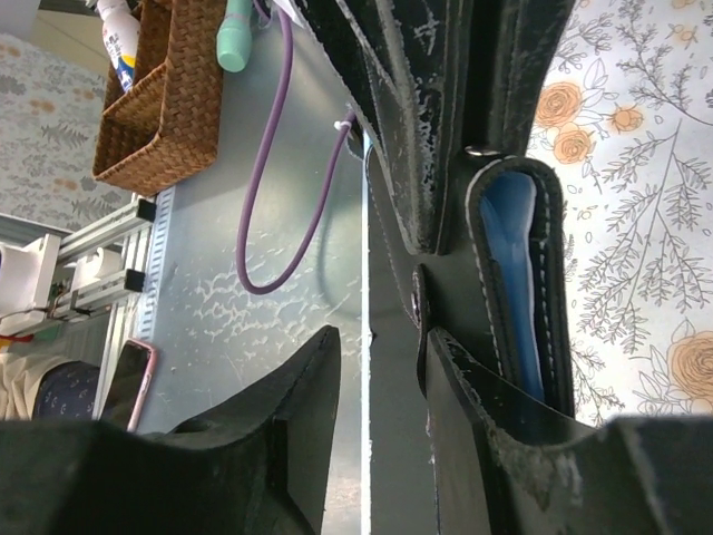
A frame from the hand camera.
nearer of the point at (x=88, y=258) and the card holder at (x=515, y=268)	the card holder at (x=515, y=268)
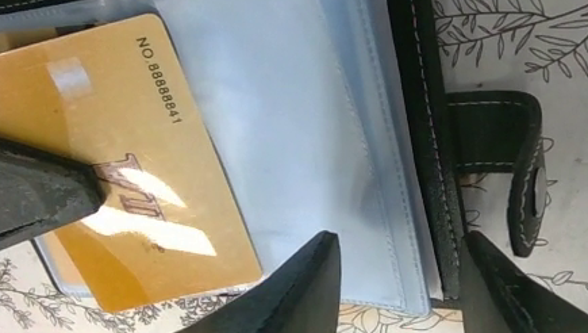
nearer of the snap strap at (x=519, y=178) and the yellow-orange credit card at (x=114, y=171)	the snap strap
